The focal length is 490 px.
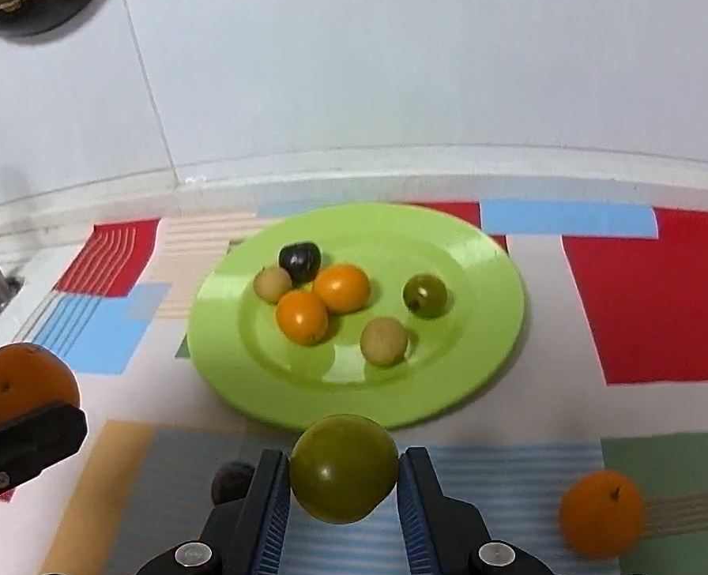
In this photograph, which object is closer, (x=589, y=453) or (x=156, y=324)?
(x=589, y=453)

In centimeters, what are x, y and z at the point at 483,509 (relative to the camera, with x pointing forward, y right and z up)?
(20.7, 6.2, -10.4)

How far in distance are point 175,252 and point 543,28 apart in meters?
0.361

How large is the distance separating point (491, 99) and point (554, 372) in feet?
0.711

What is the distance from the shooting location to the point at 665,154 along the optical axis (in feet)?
1.150

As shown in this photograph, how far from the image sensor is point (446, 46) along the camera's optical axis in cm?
33.3

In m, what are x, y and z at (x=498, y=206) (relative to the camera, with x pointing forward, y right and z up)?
(0.386, 0.119, 0.068)

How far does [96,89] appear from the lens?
0.380 meters

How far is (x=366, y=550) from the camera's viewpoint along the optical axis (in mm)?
198

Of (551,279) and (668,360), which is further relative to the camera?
(551,279)

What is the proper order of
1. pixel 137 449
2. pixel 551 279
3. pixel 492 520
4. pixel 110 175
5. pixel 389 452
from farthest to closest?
pixel 110 175, pixel 551 279, pixel 137 449, pixel 492 520, pixel 389 452

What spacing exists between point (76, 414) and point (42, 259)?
43.1 cm

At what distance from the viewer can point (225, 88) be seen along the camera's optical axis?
0.374 meters

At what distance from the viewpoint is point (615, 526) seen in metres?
0.163

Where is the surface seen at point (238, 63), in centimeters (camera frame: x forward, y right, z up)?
(36.0, -9.2, 18.4)

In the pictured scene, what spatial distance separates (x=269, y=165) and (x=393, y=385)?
24.4cm

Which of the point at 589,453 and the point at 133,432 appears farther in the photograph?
the point at 133,432

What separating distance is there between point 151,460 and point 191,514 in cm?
4.7

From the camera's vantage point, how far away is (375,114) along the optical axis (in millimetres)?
378

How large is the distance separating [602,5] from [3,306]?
62.2cm

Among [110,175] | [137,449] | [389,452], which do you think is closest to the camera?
[389,452]

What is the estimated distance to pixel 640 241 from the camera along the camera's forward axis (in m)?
0.350

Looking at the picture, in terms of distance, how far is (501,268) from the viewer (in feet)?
1.039
